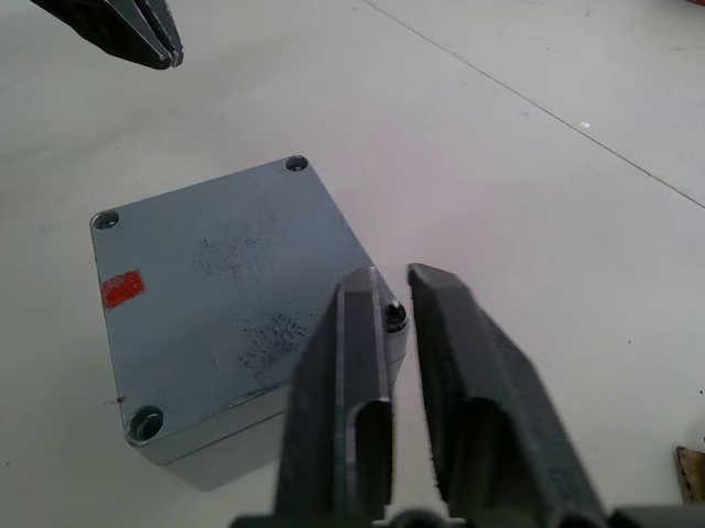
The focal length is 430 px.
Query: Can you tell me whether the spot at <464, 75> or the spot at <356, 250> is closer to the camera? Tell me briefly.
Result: The spot at <356, 250>, I think.
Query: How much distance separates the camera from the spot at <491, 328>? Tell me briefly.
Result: I'd say 0.073 metres.
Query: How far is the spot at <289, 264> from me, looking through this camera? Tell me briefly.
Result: It's 0.122 metres away.
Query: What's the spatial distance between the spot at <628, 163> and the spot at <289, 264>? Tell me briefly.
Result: Best guess: 0.216 metres.
